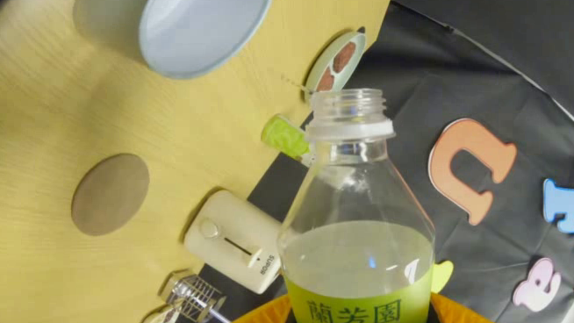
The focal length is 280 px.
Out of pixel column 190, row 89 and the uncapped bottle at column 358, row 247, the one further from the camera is pixel column 190, row 89.
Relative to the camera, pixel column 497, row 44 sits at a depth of sixty-eight centimetres.
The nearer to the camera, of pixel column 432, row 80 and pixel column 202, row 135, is pixel column 202, row 135.
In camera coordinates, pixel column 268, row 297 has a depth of sixty-eight centimetres.
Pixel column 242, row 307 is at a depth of sixty-eight centimetres.
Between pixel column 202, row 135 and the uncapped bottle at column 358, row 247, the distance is thirty-three centimetres.
